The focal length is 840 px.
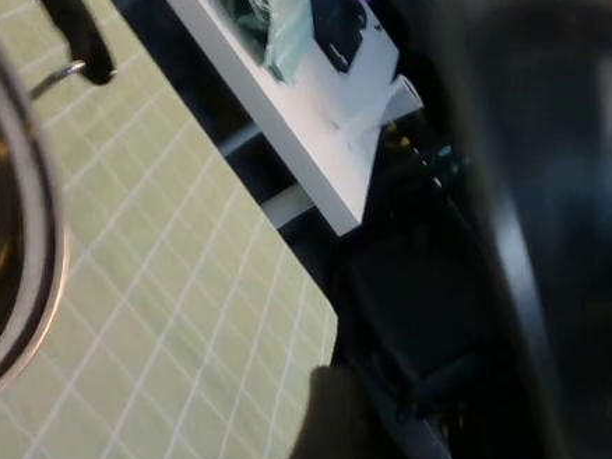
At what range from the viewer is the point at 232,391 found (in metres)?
0.61

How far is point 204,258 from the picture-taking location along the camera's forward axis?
675 mm

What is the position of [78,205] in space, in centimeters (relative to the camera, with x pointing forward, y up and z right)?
(56.8, 1.7, -15.5)

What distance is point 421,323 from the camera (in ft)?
6.67

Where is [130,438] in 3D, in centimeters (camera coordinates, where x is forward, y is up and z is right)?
(48.7, -12.1, -10.2)

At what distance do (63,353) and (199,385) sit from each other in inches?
4.84

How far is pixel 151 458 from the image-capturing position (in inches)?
19.42

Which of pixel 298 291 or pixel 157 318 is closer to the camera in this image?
pixel 157 318

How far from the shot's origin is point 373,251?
6.771ft

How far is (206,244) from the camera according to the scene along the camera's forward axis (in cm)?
69.1

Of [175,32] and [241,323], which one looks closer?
[241,323]

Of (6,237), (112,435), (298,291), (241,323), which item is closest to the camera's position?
(6,237)

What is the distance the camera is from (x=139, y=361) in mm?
533

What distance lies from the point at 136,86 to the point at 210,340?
9.90 inches

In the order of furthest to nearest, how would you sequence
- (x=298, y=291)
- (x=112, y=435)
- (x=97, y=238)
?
(x=298, y=291)
(x=97, y=238)
(x=112, y=435)

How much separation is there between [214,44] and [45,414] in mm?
546

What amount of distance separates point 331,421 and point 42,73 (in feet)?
1.88

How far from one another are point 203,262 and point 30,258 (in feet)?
1.03

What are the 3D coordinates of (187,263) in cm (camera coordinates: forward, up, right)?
(65.0, -2.7, -9.2)

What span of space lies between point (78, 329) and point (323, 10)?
34.00 inches

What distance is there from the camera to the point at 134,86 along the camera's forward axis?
2.411 feet

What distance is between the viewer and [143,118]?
716 millimetres

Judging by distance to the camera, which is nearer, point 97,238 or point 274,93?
point 97,238
